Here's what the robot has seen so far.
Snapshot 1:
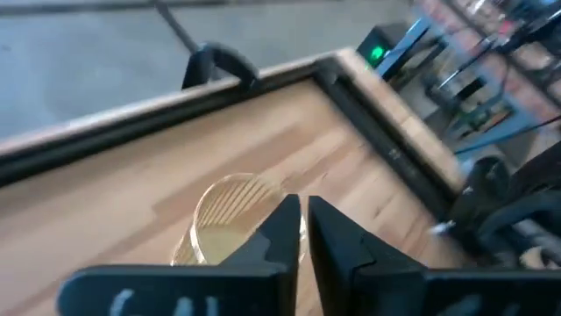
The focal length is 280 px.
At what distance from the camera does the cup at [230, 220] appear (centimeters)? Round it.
29

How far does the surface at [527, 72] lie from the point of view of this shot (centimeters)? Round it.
113

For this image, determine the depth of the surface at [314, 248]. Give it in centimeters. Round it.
9

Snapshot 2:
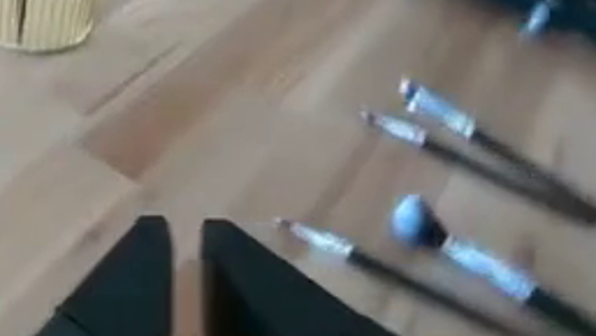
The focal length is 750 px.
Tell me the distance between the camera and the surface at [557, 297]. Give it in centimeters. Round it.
41

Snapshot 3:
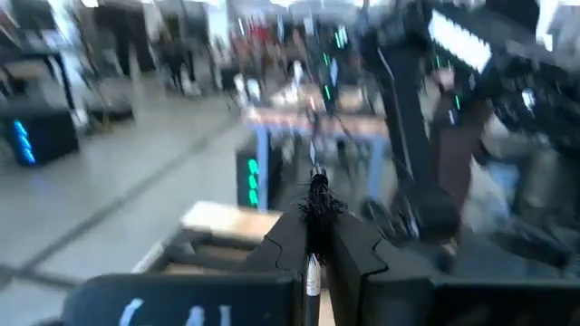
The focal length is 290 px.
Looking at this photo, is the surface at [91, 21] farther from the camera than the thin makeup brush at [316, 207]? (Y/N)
Y.

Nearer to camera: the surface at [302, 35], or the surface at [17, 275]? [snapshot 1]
surface at [17, 275]

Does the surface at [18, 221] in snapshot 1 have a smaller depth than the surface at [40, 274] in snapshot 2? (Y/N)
Y.

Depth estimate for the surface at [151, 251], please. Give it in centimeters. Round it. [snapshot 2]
9

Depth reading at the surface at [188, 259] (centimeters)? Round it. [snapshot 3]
46

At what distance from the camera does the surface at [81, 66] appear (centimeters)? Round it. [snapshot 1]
118

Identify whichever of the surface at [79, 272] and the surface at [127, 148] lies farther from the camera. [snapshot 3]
surface at [127, 148]

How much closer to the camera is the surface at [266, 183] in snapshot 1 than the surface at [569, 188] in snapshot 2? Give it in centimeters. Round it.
16

